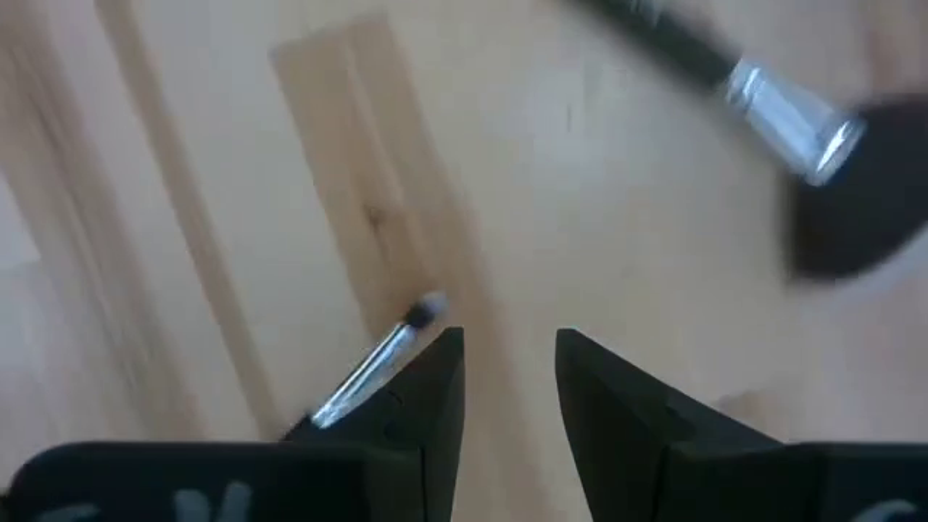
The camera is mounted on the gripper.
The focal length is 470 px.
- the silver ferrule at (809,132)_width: 2.1 centimetres
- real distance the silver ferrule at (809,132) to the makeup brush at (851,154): 1.6 centimetres
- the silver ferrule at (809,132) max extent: 4.6 centimetres
